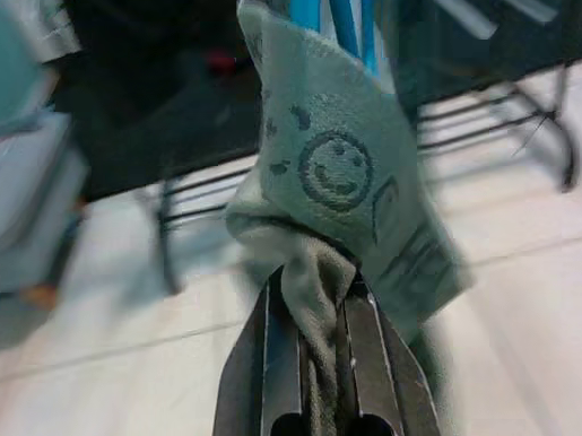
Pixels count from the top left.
Q: the depth at the spot at x=365, y=133?
A: 86 mm
Q: Tell me how far into the scene the grey-green cloth @ x=347, y=192 sits, measured from the camera.
A: 87 mm
Q: Depth ordering question: the spot at x=426, y=240 in front of the spot at x=539, y=325 relative to the camera? Write 1 for yes and 0 for no.
A: 1
Q: Any idea how far the spot at x=555, y=364 is from the grey-green cloth @ x=347, y=192?
A: 900 mm
Q: Which sits in front relative to the camera, the spot at x=376, y=136 or the spot at x=555, y=364?
A: the spot at x=376, y=136
Q: What is the distance between the camera and the spot at x=488, y=352?
A: 857 mm
Q: Need depth of the spot at x=545, y=352 from the camera.
A: 833 mm
Q: Q: distance between the spot at x=488, y=352 and the spot at x=365, y=133?
A: 887 mm
